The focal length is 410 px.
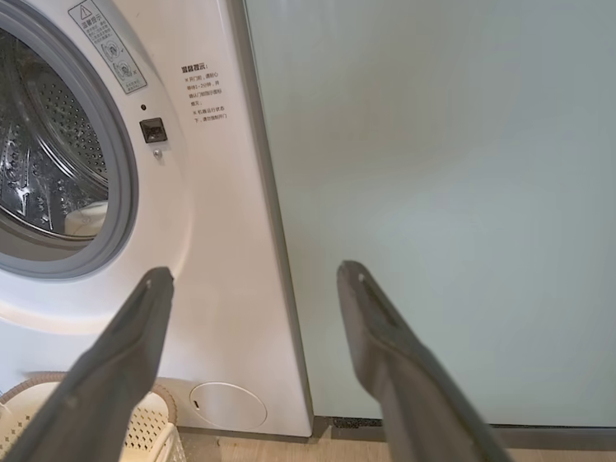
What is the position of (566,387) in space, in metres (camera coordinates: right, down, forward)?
(0.289, 0.176, 0.486)

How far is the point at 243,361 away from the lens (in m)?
0.507

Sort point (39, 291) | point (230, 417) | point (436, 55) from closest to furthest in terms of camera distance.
point (436, 55) < point (39, 291) < point (230, 417)

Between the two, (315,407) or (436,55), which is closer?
(436,55)

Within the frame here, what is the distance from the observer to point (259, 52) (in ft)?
1.018

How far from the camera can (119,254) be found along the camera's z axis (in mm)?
459

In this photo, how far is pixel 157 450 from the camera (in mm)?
436

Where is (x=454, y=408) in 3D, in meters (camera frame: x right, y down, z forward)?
(0.024, 0.030, 0.071)

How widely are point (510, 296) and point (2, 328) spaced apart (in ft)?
2.124

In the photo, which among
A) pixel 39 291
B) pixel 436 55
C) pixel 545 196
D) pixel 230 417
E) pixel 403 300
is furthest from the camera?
pixel 230 417

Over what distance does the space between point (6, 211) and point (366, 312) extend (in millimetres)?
610

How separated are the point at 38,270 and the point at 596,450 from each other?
785 millimetres

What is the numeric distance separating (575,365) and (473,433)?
1.603ft

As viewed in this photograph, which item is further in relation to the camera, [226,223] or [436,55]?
[226,223]

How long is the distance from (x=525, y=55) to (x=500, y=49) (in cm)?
1.9

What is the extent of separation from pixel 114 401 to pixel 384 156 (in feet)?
1.026

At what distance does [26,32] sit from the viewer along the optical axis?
0.324m

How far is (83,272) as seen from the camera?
478mm

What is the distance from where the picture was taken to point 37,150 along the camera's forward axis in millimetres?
465

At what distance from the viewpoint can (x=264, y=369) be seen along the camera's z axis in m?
0.512

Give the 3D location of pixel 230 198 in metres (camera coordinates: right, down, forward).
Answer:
(-0.074, -0.031, 0.380)

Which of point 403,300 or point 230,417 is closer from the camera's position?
point 403,300

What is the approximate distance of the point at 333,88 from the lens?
1.060 feet
